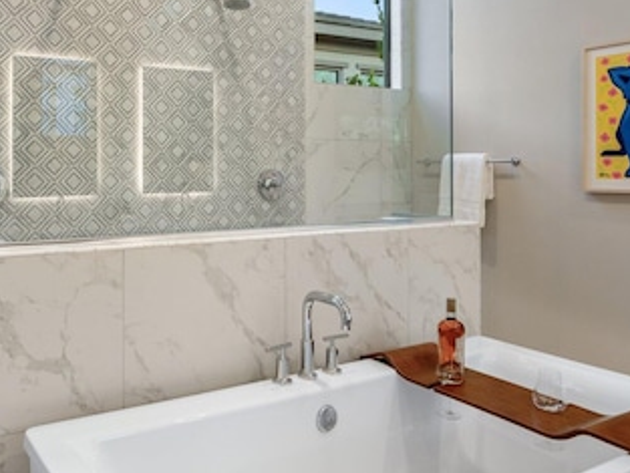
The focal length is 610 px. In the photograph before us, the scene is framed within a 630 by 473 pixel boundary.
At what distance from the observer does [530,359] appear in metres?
2.04

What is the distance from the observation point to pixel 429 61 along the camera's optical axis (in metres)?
2.53

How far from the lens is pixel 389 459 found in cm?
178

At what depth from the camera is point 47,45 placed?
175 centimetres

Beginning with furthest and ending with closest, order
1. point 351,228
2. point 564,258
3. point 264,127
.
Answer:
point 564,258 > point 264,127 > point 351,228

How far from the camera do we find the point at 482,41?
334cm

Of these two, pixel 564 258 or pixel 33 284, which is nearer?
pixel 33 284

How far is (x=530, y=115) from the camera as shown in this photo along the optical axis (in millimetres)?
3180

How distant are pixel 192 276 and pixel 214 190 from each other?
0.60m

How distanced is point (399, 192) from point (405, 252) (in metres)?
0.42

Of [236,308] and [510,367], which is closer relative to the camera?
[236,308]

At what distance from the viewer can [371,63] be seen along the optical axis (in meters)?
2.64

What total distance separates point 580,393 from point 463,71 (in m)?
2.06

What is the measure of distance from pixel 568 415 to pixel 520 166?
6.02ft

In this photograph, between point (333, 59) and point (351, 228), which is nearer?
point (351, 228)

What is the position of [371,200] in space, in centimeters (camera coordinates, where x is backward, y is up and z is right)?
(-236, 14, 20)

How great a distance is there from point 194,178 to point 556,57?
1.93m

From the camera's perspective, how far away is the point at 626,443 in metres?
1.42

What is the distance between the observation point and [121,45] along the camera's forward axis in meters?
2.02

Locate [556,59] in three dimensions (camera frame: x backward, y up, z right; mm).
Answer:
(-3048, 852, 1123)

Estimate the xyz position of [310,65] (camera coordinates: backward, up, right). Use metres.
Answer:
(-2.61, 0.74, -0.03)

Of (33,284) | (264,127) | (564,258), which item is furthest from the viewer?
(564,258)

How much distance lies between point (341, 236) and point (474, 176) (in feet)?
4.94
